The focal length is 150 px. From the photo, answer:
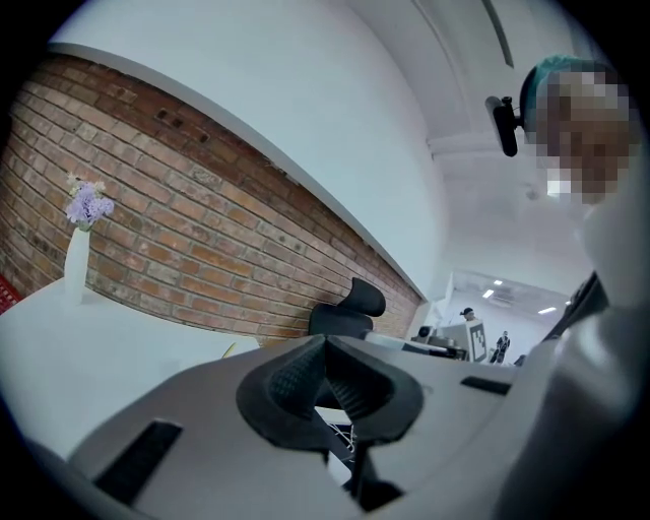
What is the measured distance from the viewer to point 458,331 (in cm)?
15.3

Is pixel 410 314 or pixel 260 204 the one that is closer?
pixel 260 204

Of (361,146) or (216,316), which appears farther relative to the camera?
(361,146)

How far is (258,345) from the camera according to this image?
57.4 centimetres

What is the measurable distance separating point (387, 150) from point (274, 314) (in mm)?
1117

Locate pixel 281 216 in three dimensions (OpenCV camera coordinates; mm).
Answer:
(-180, -182, 619)

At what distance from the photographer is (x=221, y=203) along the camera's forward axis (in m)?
0.47

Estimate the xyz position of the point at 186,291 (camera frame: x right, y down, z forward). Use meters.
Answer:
(-0.490, 0.114, 0.430)

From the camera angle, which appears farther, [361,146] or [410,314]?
[410,314]

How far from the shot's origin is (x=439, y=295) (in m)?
2.17

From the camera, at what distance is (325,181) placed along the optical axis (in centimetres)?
55.3

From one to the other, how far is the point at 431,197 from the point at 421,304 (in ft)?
5.78

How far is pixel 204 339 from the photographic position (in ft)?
1.43

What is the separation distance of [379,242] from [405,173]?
2.019 ft

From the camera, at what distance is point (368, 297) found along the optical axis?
2.615ft

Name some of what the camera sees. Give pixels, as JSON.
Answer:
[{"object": "vase", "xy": [77, 258]}]

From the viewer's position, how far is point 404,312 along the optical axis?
1897 mm

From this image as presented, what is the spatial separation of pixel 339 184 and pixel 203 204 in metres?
0.52
